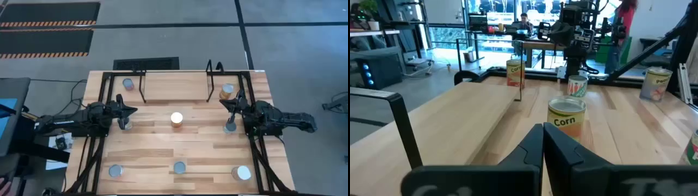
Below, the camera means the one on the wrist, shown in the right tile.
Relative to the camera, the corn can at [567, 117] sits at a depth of 27.7 centimetres.
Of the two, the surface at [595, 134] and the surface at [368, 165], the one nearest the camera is the surface at [368, 165].
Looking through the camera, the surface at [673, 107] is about 54.4 centimetres away.
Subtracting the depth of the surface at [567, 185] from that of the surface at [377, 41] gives 291.2 centimetres.
